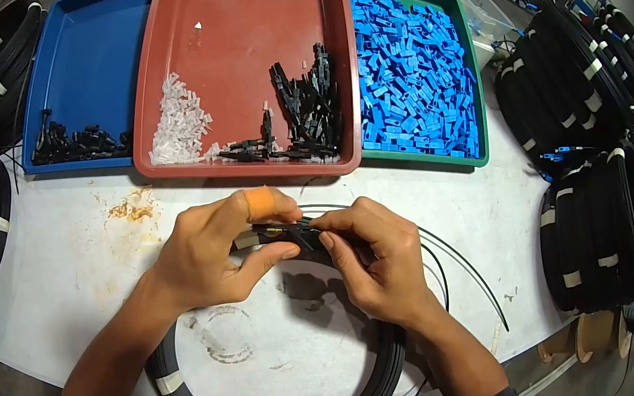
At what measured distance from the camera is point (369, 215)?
0.222m

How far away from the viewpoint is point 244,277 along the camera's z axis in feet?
0.680

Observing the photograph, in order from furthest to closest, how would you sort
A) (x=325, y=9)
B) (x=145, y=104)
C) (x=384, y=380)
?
(x=325, y=9) > (x=145, y=104) > (x=384, y=380)

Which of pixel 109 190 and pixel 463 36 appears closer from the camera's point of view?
pixel 109 190

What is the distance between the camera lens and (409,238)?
208mm

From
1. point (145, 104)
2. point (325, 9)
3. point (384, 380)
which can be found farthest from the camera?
point (325, 9)

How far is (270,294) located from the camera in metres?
0.294

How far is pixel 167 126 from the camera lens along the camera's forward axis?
316 mm

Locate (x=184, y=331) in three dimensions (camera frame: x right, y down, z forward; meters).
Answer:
(-0.140, 0.147, 0.259)

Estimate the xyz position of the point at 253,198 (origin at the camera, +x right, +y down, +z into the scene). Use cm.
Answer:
(-3.8, 0.0, 16.8)

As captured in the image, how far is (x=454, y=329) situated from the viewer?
0.787 feet

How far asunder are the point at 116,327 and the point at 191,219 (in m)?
0.137

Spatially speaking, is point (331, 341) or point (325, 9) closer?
point (331, 341)

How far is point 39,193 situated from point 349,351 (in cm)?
48.5

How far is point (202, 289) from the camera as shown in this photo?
0.189 m

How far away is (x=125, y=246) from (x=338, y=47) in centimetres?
37.7

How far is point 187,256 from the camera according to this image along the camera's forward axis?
17.4 cm

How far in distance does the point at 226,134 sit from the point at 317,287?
216 millimetres

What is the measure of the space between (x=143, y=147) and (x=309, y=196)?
0.677ft

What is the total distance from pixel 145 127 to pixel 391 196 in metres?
0.319

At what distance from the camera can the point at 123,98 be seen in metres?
0.309

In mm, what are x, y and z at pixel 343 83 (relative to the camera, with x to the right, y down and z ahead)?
(37, -144, 339)
